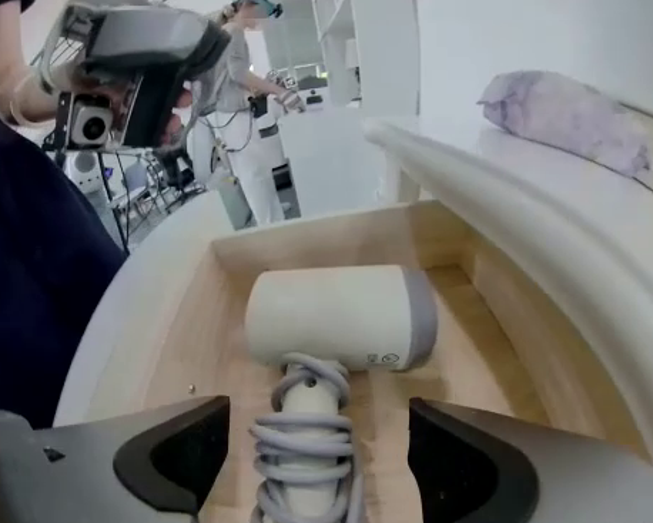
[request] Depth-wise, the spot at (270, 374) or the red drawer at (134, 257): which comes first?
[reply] no red drawer visible
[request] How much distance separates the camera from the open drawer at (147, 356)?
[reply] 3.6 inches
